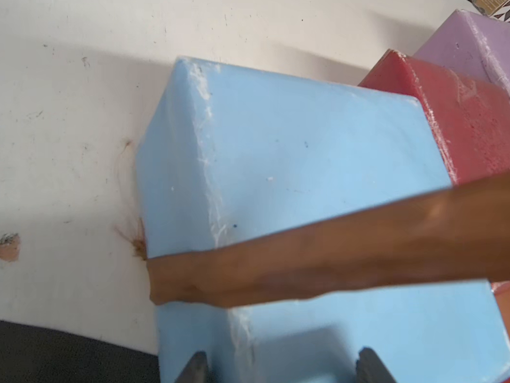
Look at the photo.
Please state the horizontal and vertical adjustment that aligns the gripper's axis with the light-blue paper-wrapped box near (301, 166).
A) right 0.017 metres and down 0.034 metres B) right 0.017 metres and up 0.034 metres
B) right 0.017 metres and up 0.034 metres

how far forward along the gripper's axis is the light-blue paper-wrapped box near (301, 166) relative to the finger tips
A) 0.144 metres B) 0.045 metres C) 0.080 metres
B) 0.045 metres

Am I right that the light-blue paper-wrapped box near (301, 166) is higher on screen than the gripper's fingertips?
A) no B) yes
B) yes

